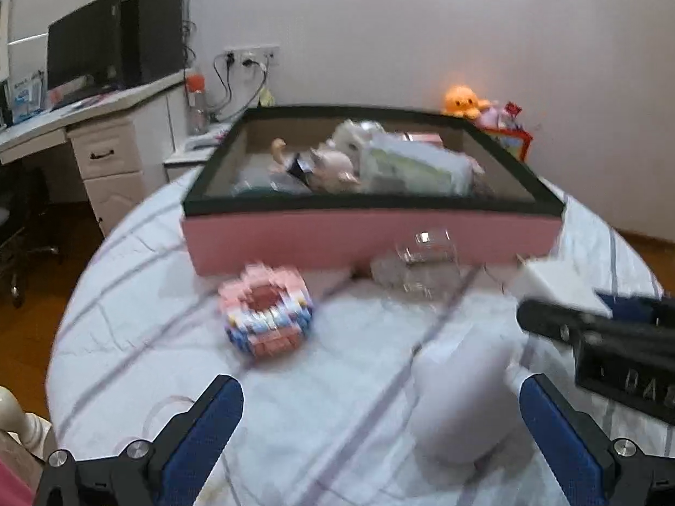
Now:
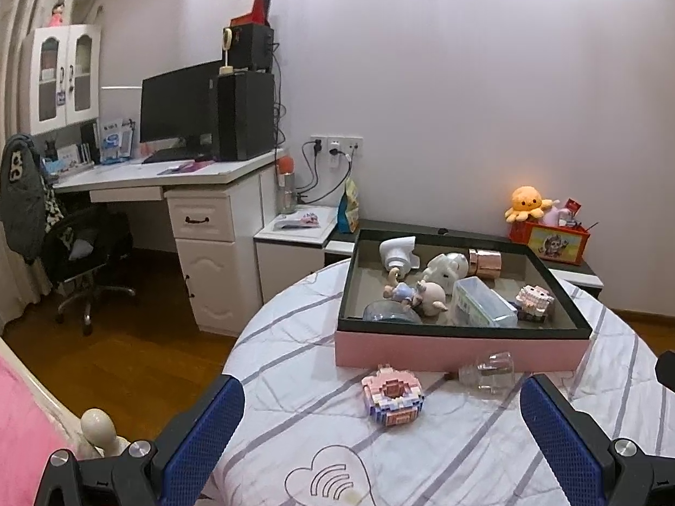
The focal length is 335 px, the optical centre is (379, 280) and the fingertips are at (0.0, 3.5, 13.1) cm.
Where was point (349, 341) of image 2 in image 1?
[205, 232]
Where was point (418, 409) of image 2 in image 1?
[303, 327]
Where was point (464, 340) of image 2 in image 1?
[378, 214]
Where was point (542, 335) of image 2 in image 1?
[496, 207]
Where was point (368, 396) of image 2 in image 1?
[224, 313]
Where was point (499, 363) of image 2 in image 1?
[433, 248]
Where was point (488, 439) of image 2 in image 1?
[425, 374]
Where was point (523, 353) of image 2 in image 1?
[469, 236]
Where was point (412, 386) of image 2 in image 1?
[292, 290]
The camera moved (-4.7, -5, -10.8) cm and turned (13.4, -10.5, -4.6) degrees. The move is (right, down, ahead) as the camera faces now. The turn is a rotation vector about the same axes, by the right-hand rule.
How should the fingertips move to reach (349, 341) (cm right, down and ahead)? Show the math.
In image 1: (205, 232)
Lens distortion: too large to triangulate
Estimated depth ~ 32.2 cm
Right of the camera = (x - centre x) * depth / focal length = (349 - 379) * 32.2 / 335 = -2.9 cm
Down from the camera = (y - centre y) * depth / focal length = (341 - 280) * 32.2 / 335 = 5.9 cm
Offset = (right, down, depth) - fingertips = (-2.9, 5.9, 32.2) - (0.0, 3.5, 13.1) = (-2.9, 2.4, 19.1) cm
Between the fingers? no
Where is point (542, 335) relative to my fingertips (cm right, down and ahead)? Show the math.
In image 1: (496, 207)
Lens distortion: too large to triangulate
Estimated depth ~ 31.5 cm
Right of the camera ~ 17.0 cm
Down from the camera ~ 5.8 cm
Offset = (right, down, depth) - fingertips = (17.0, 5.8, 31.5) - (0.0, 3.5, 13.1) = (17.0, 2.3, 18.4) cm
Between the fingers? no
